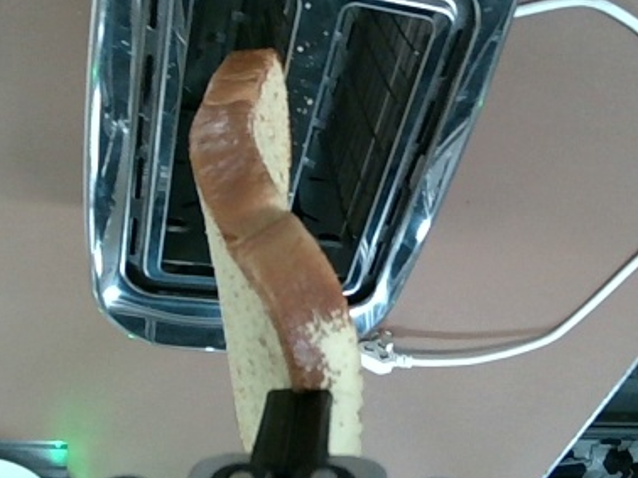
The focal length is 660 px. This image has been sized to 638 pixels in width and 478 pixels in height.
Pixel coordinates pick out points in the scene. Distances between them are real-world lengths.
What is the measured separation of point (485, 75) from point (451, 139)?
0.031 m

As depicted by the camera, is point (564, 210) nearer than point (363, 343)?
Yes

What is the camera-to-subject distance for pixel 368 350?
2.024 feet

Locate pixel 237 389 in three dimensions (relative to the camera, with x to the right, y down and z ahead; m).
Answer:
(-0.023, 0.042, 0.189)

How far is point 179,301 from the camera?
0.313 metres

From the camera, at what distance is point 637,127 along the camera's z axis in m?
0.500

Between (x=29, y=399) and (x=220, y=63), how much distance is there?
0.484m

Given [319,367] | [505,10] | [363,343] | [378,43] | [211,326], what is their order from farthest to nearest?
[363,343]
[211,326]
[378,43]
[505,10]
[319,367]

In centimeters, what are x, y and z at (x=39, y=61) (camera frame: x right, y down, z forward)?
(-17.6, -11.2, 41.1)

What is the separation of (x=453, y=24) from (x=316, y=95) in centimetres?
5.8

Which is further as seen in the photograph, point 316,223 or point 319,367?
point 316,223

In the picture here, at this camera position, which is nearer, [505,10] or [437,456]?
[505,10]

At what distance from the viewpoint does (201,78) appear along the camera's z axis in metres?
0.253

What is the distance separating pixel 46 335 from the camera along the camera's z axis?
1.866ft

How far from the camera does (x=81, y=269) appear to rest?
0.526 metres

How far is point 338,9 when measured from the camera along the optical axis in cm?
22.8

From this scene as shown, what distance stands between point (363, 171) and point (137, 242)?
0.356 feet

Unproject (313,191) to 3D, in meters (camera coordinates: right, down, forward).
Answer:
(-0.003, -0.026, 0.359)

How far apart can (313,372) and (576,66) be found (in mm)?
390

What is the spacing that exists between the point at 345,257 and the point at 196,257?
7.2cm

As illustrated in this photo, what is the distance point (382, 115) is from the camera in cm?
29.3

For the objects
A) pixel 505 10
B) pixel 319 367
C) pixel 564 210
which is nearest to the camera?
pixel 319 367

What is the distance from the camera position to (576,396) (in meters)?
0.735
